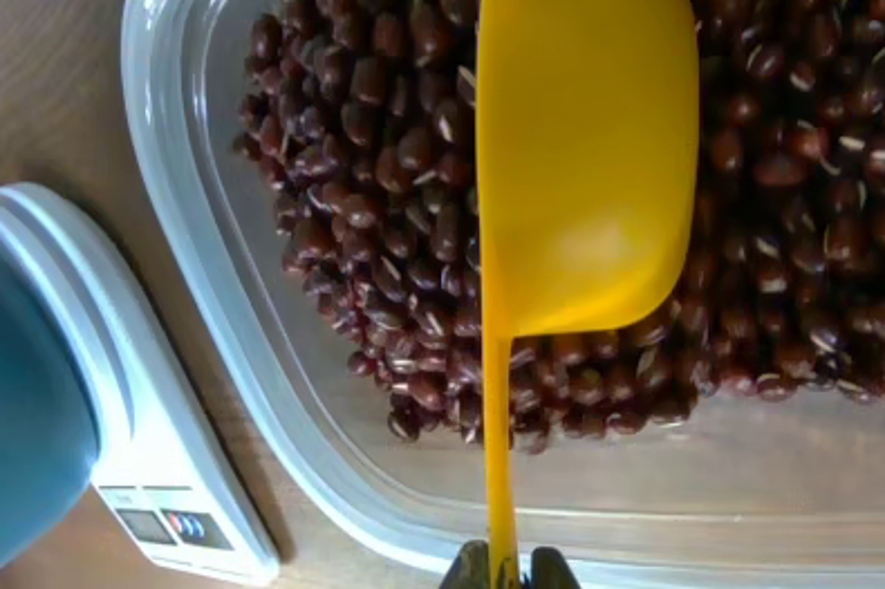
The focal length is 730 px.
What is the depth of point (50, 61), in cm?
31.4
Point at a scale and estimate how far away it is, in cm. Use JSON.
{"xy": [162, 475], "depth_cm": 35.5}
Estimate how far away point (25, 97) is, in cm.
34.2
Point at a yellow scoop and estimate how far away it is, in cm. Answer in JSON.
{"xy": [585, 95], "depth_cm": 9.5}
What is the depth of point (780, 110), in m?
0.10
